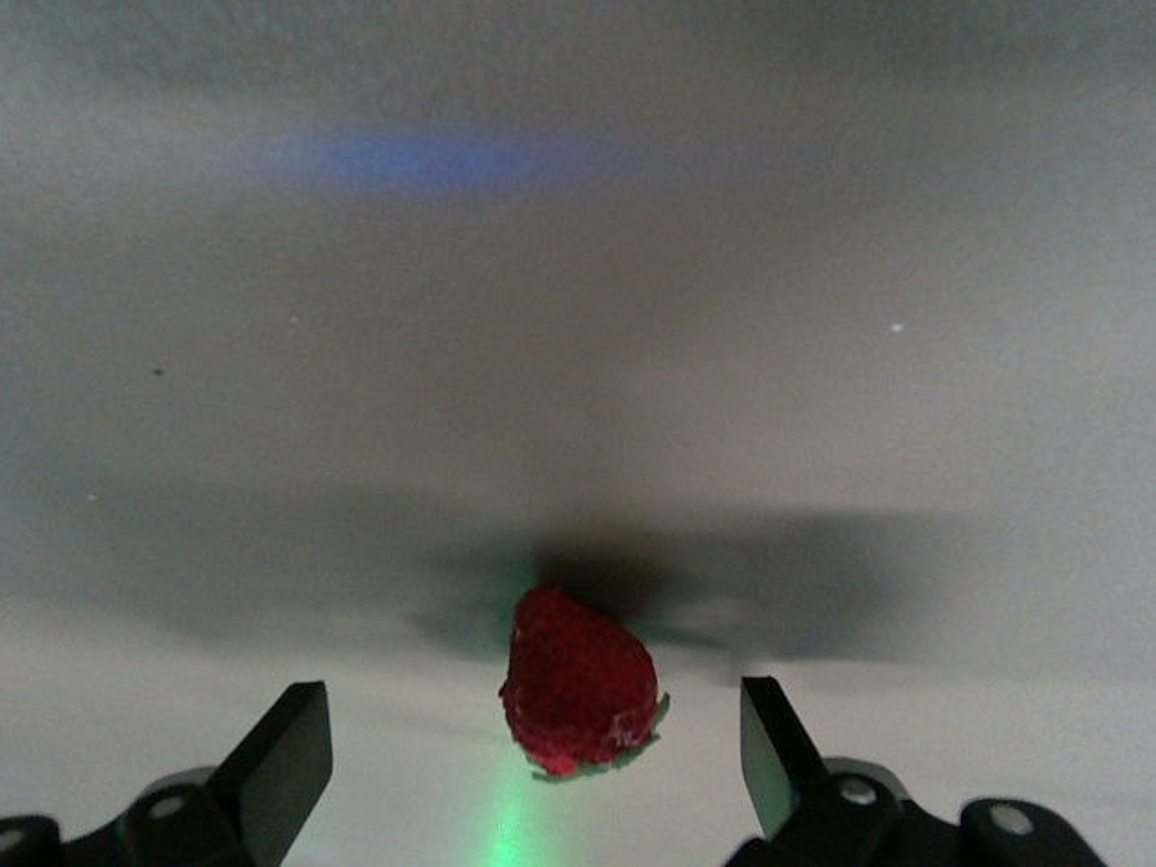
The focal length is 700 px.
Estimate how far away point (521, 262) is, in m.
0.088
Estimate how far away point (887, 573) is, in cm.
12.3
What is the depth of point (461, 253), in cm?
8.8
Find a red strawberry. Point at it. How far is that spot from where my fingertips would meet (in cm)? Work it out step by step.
Where the fingertips would meet: at (536, 690), depth ≈ 16.4 cm
Red strawberry: at (580, 694), depth ≈ 12.9 cm
Ahead = object depth - fingertip depth = 12.9 - 16.4 = -3.5 cm
Right of the fingertips ≈ 1.0 cm
Down from the fingertips ≈ -1.2 cm
Total distance = √(ahead² + right² + down²) = √((-3.5)² + 1.0² + (-1.2)²) = 3.8 cm
